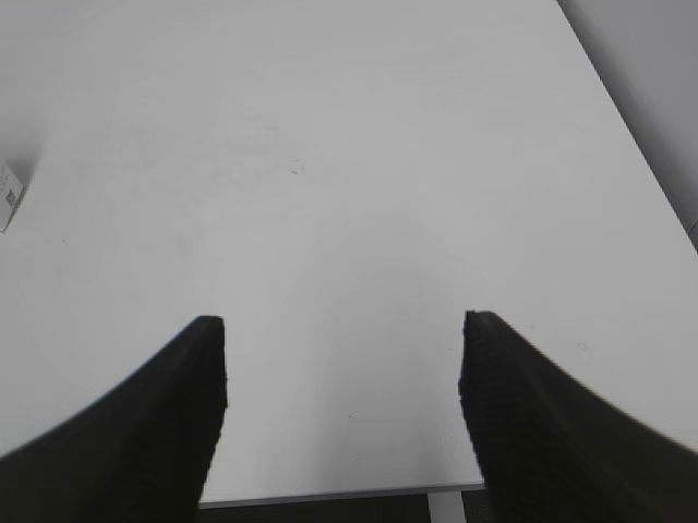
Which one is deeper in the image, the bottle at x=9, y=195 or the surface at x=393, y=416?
The bottle at x=9, y=195, I'd say.

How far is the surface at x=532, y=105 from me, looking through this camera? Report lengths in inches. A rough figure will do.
Estimated at 21 in.

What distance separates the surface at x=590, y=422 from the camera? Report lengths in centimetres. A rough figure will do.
It's 8 cm away.

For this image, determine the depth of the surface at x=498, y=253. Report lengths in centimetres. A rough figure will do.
Approximately 43 cm.

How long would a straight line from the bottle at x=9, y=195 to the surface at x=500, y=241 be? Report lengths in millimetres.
roughly 402 mm

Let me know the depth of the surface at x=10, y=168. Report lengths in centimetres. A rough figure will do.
Looks like 48 cm.

